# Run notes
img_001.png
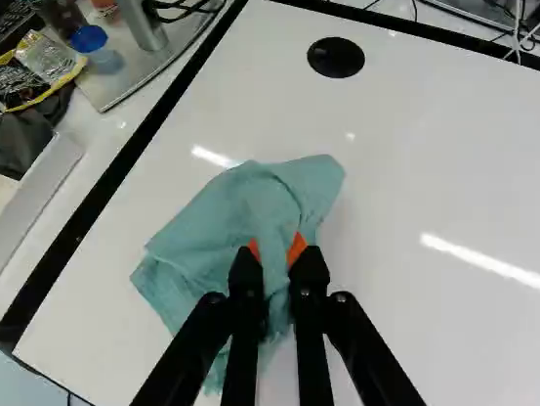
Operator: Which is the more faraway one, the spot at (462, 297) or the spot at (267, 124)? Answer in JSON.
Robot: {"value": "spot at (267, 124)"}
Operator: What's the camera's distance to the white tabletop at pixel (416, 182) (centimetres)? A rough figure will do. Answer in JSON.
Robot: {"value_cm": 28}
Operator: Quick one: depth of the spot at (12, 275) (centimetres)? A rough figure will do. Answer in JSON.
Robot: {"value_cm": 31}
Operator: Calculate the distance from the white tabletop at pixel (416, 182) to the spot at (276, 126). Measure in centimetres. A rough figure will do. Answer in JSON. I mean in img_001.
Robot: {"value_cm": 19}
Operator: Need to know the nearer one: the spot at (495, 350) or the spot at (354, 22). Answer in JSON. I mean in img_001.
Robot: {"value": "spot at (495, 350)"}
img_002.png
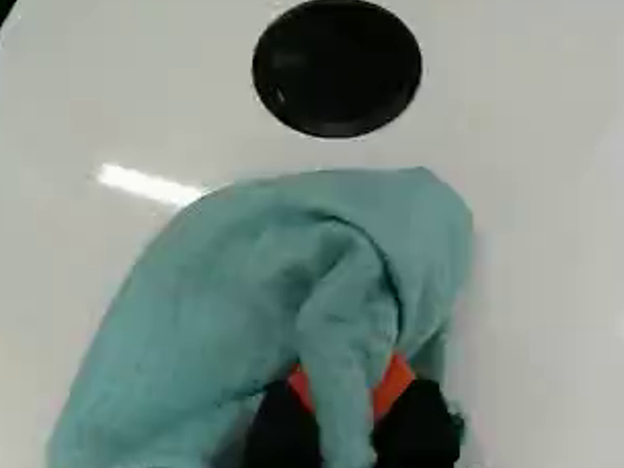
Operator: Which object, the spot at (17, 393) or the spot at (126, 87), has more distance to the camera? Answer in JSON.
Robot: {"value": "spot at (126, 87)"}
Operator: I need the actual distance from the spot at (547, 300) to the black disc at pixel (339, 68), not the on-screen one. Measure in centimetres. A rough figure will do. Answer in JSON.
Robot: {"value_cm": 16}
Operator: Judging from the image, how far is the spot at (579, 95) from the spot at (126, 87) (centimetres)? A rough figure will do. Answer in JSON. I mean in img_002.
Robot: {"value_cm": 24}
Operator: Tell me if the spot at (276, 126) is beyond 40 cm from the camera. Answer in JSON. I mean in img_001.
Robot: {"value": false}
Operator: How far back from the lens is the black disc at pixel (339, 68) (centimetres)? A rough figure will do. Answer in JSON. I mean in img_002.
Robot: {"value_cm": 27}
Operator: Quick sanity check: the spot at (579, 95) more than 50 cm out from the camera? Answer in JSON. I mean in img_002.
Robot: {"value": false}
